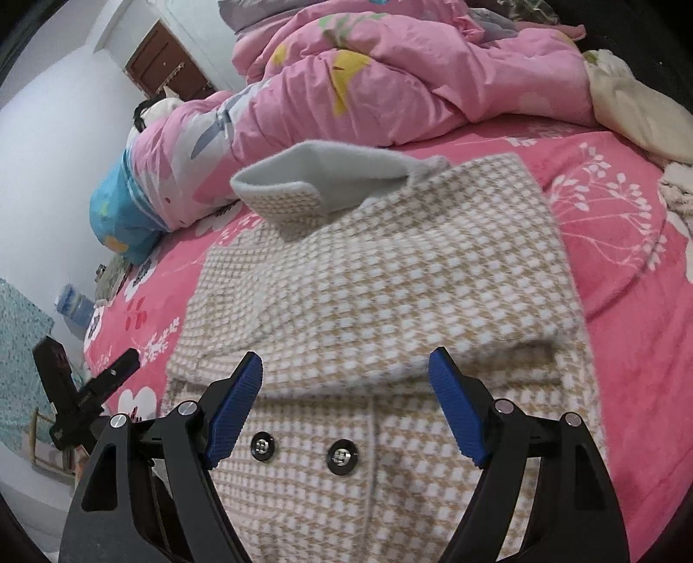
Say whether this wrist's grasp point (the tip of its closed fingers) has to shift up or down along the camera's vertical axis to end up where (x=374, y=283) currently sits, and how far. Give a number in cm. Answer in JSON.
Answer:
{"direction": "up", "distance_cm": 3.9}

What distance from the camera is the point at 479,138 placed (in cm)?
30.9

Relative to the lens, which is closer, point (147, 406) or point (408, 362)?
point (408, 362)

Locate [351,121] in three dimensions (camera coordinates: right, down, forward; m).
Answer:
(0.010, -0.254, 0.353)

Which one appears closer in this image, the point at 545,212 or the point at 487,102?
the point at 545,212

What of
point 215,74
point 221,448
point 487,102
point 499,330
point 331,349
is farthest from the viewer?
point 215,74

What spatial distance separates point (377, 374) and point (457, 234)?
12.0 centimetres

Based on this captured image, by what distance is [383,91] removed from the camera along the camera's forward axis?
310mm

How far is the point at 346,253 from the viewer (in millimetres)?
218

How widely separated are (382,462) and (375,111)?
0.421m

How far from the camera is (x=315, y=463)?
0.540 feet

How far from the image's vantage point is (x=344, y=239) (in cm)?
24.8

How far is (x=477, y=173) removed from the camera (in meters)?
0.204

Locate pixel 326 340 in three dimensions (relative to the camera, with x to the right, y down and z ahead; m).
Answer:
(-0.013, 0.039, 0.191)

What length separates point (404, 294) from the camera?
17.8cm

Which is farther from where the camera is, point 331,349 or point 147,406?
point 147,406

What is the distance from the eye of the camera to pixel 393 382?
0.535ft

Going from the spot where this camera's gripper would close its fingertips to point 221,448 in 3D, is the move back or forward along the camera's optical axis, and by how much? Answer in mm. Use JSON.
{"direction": "back", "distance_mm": 63}

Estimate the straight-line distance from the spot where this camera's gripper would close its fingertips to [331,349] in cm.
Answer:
5.9

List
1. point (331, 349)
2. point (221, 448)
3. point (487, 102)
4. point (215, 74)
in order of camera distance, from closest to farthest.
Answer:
point (221, 448) < point (331, 349) < point (487, 102) < point (215, 74)

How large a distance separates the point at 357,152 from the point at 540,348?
22.2 cm

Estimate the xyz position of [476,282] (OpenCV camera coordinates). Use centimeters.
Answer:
(8.8, -0.3, 16.2)

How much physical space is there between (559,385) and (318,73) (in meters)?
0.482

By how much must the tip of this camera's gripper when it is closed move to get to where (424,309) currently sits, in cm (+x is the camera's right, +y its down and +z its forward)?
(5.1, -2.2, 3.9)

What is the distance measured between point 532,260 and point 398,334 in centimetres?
10.9

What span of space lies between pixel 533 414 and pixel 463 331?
80mm

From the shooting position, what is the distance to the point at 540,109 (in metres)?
0.239
